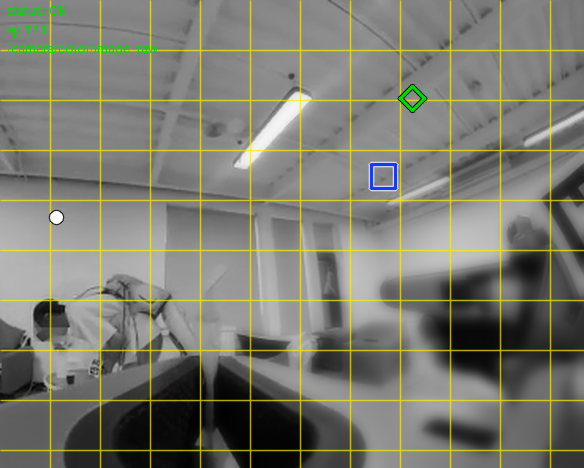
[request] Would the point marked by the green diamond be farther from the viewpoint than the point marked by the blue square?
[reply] no
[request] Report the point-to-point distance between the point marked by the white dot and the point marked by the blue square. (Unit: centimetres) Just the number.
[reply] 469
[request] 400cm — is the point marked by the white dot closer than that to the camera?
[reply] yes
